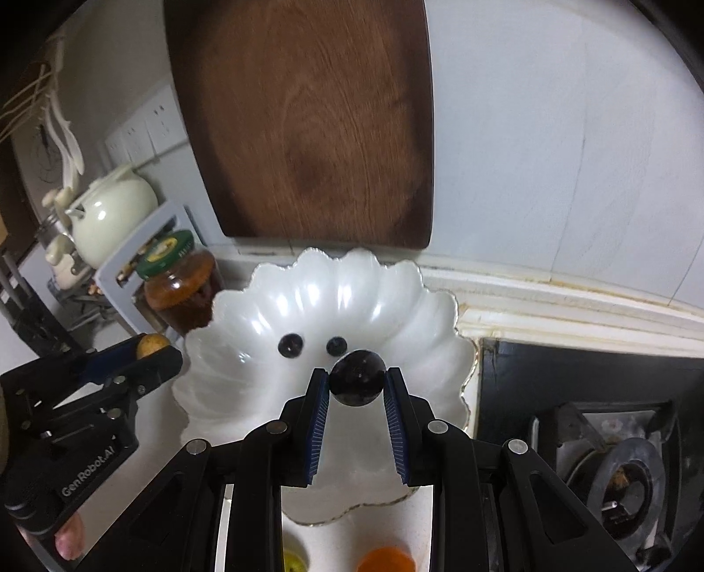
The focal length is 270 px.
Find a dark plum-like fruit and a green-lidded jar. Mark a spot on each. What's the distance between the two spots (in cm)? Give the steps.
Dark plum-like fruit: at (357, 377), depth ≈ 11.6 cm
Green-lidded jar: at (181, 286), depth ≈ 25.3 cm
Difference across the image ≈ 19.8 cm
Depth difference = 25.3 - 11.6 = 13.7 cm
Straight-line distance = √(difference across the image² + depth difference²) = √(19.8² + 13.7²) = 24.1 cm
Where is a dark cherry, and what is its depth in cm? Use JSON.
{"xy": [291, 344], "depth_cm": 28.3}
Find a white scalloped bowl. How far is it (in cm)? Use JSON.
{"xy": [396, 308], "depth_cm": 29.9}
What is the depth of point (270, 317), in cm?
31.7
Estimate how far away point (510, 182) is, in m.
0.21
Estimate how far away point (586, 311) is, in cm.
25.9
